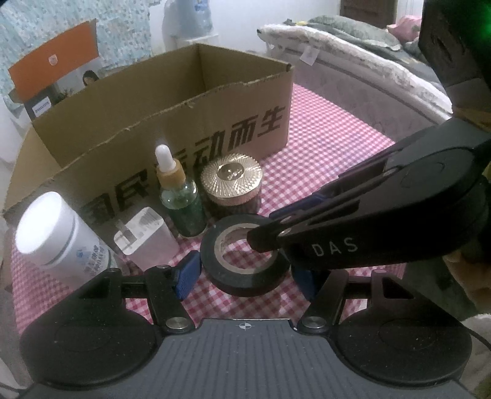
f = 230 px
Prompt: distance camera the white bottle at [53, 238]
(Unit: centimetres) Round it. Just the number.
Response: 10

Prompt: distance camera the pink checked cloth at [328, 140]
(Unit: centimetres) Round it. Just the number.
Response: 30

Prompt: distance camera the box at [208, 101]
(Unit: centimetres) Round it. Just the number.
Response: 17

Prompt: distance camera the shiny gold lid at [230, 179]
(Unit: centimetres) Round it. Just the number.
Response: 20

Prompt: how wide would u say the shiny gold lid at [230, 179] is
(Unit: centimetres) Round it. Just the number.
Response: 5

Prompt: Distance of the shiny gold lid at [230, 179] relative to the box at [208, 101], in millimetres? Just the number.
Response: 69

